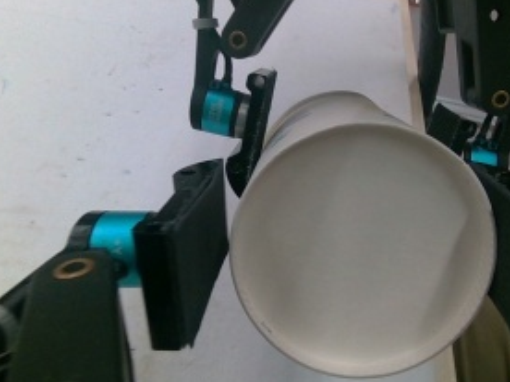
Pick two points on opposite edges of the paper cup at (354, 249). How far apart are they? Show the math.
Actual size ≈ 5.3 cm
Endpoints: (288, 355), (426, 136)
Size in pixels = sqrt((426 - 288)^2 + (355 - 136)^2) = 259 px
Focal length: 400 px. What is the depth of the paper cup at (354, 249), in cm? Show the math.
Distance = focal length * actual size / size in pixels = 400 * 5.3 / 259 = 8.2 cm
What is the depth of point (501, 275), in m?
0.084
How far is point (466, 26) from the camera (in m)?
0.120
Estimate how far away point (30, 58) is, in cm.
31.2
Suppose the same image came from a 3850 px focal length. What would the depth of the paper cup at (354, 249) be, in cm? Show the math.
Distance = focal length * actual size / size in pixels = 3850 * 5.3 / 259 = 78.8 cm
